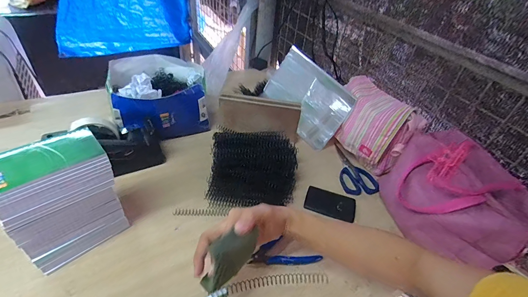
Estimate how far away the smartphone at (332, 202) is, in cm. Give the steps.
Opposite edges: (305, 197), (355, 212)
Actual size across the line of sight ≈ 10.8 cm
Size in the image = √((355 − 305)² + (212 − 197)²) = 52 px
Focal length ≈ 280 px
Distance from the camera = focal length × actual size ÷ size in the image = 280 × 10.8 ÷ 52 = 58.2 cm
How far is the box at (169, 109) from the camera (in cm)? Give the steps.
Opposite edges: (109, 98), (205, 98)
Actual size across the line of sight ≈ 23.9 cm
Size in the image = 205 − 109 = 96 px
Distance from the camera = focal length × actual size ÷ size in the image = 280 × 23.9 ÷ 96 = 69.7 cm
